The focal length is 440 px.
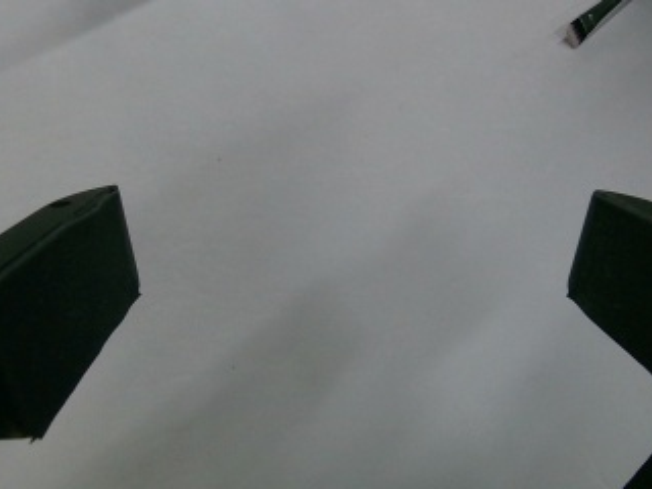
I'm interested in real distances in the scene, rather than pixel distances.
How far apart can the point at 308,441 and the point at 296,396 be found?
1.4 centimetres

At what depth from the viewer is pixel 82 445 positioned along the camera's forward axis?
0.432ft

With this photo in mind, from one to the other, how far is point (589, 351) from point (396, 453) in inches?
2.90

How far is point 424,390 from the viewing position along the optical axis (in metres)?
0.141

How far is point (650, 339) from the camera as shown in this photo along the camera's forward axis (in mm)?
73

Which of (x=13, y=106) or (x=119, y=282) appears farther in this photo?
(x=13, y=106)

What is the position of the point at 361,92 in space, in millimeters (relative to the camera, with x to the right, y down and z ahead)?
(15, -65, 189)

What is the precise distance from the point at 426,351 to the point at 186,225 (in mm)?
96

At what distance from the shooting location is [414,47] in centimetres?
20.0

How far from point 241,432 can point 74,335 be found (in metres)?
0.077

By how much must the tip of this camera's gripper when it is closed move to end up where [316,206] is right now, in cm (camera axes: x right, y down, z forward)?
(-0.9, -1.0, 5.9)

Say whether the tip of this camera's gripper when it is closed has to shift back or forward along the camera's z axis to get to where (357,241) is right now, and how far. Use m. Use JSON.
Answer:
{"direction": "forward", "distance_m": 0.053}

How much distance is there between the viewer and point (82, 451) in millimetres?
131

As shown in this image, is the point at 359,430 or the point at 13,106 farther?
the point at 13,106

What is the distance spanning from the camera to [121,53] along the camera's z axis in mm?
196

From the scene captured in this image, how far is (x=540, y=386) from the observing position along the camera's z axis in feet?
0.465

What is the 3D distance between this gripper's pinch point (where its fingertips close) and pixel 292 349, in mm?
56

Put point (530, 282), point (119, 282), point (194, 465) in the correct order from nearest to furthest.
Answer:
1. point (119, 282)
2. point (194, 465)
3. point (530, 282)

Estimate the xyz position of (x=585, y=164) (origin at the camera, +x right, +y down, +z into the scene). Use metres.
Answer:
(0.104, -0.032, 0.176)

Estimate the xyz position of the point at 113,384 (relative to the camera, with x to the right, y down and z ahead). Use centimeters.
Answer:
(-6.7, 4.4, 13.9)

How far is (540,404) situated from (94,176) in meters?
0.178

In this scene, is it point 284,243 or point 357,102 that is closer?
point 284,243

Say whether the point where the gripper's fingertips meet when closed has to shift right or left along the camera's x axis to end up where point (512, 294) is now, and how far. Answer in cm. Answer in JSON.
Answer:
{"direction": "right", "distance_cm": 6.0}

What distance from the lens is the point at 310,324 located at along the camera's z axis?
0.486ft

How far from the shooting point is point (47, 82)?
0.618 feet

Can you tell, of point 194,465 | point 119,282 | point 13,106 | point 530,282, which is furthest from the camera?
point 13,106

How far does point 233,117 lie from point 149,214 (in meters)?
0.053
